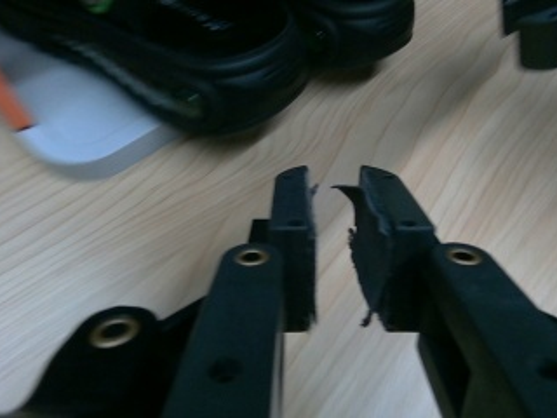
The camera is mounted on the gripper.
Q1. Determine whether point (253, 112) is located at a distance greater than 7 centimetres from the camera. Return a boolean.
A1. True

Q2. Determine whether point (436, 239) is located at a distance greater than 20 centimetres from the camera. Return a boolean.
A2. False

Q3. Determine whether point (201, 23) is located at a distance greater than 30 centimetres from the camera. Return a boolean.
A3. False

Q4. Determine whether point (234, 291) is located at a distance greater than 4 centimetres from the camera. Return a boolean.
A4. True

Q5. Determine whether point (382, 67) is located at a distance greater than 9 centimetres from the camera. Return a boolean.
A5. True

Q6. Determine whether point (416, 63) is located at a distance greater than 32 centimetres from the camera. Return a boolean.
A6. False

